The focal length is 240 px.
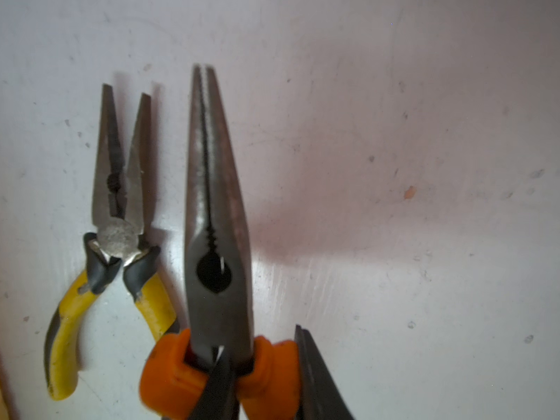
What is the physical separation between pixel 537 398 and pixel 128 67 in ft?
1.01

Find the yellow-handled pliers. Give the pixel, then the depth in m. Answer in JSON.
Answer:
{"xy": [117, 203], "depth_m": 0.105}

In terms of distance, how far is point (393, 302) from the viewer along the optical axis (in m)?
0.14

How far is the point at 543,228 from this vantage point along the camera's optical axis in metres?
0.13

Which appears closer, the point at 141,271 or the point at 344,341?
the point at 141,271

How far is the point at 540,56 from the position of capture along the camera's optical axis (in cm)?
10.5

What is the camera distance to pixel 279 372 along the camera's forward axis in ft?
0.26

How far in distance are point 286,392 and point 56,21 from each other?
155 millimetres

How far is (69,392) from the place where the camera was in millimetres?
131

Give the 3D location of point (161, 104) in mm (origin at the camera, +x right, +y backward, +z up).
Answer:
(-52, -102, 43)

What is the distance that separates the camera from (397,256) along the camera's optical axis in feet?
0.42

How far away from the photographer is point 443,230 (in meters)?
0.13

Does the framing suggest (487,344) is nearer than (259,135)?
No

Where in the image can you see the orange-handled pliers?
[217, 203]

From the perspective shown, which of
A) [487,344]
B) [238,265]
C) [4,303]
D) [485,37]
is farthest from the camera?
[487,344]

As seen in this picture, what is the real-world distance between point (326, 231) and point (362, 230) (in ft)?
0.06

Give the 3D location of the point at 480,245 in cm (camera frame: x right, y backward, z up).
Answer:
(10.8, -13.0, -1.8)

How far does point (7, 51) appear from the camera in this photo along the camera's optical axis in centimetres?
9.3

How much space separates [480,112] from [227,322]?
0.447ft
